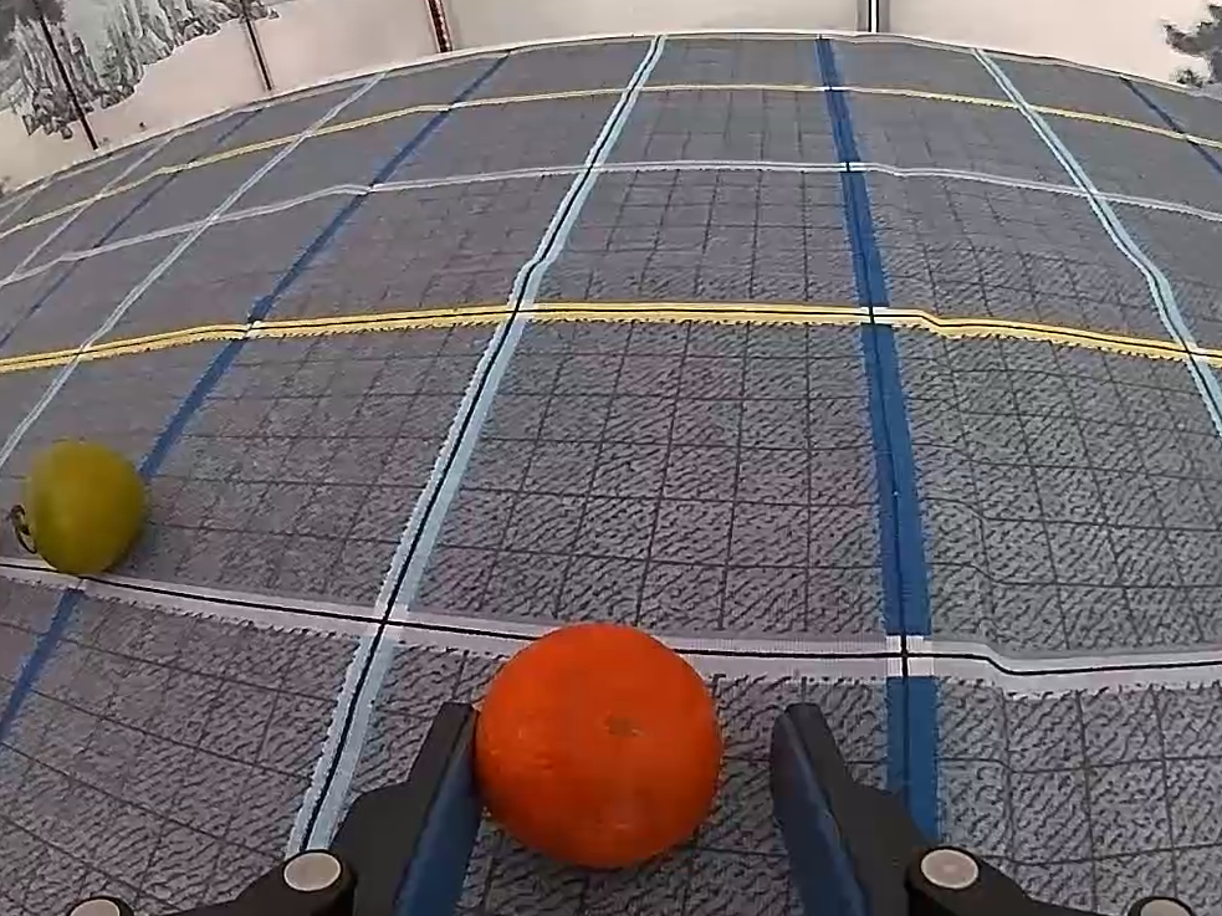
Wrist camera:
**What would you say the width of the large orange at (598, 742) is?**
About 0.036 metres, judging by the image.

